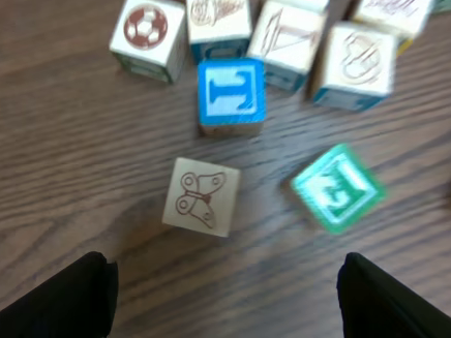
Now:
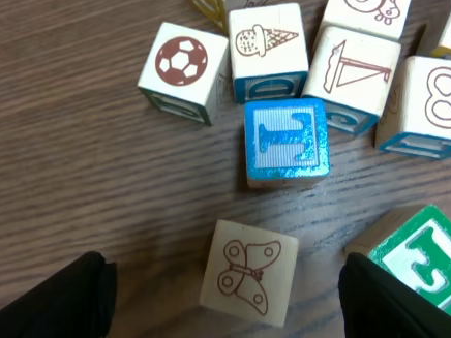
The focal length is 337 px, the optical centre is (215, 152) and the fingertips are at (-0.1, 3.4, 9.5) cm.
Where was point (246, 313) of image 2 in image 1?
[198, 227]
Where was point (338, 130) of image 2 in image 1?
[278, 87]
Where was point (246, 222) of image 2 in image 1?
[199, 159]
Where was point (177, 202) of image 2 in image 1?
[146, 148]
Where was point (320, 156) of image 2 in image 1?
[258, 106]
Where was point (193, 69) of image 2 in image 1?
[156, 36]
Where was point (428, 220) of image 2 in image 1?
[338, 155]
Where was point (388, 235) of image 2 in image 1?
[308, 167]
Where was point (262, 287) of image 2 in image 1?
[210, 208]
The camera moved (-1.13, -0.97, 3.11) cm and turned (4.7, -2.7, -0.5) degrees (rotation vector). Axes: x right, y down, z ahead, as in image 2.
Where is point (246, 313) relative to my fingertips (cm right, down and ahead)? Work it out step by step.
Match in image 1: (198, 227)
Lens distortion: small
With the camera's turn undone = (198, 227) rotated by (-4.7, 2.7, 0.5) degrees = (213, 256)
Disparity in y = 256 - 313 = -57 px
Pixels from centre = 256 - 152 = 104 px
Depth = (focal length * move down - pixels from centre * move ahead) / disparity = (337 * (-0.97) - 104 * 3.11) / (-57) = (-326.89 - 323.44) / (-57) = -650.33 / (-57) = 11.4 cm
Right of the camera = (x - centre x) * depth / focal length = (246 - 215) * 11.4 / 337 = 1.0 cm
Down from the camera = (y - centre y) * depth / focal length = (313 - 152) * 11.4 / 337 = 5.4 cm
Offset = (right, down, depth) - fingertips = (1.0, 5.4, 11.4) - (-0.1, 3.4, 9.5) = (1.1, 2.0, 1.9) cm
Is that point where the fingertips would close? no
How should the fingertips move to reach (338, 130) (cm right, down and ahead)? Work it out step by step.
Match in image 1: (278, 87)
Lens distortion: small
With the camera's turn undone = (278, 87) rotated by (-4.7, 2.7, 0.5) degrees = (294, 115)
Disparity in x = 294 - 338 = -44 px
Pixels from centre = 294 - 215 = 79 px
Depth = (focal length * move right - pixels from centre * move ahead) / disparity = (337 * (-1.13) - 79 * 3.11) / (-44) = (-380.81 - 245.69) / (-44) = -626.5 / (-44) = 14.2 cm
Right of the camera = (x - centre x) * depth / focal length = (338 - 215) * 14.2 / 337 = 5.2 cm
Down from the camera = (y - centre y) * depth / focal length = (130 - 152) * 14.2 / 337 = -0.9 cm
Offset = (right, down, depth) - fingertips = (5.2, -0.9, 14.2) - (-0.1, 3.4, 9.5) = (5.3, -4.3, 4.7) cm
Is that point where the fingertips would close? no
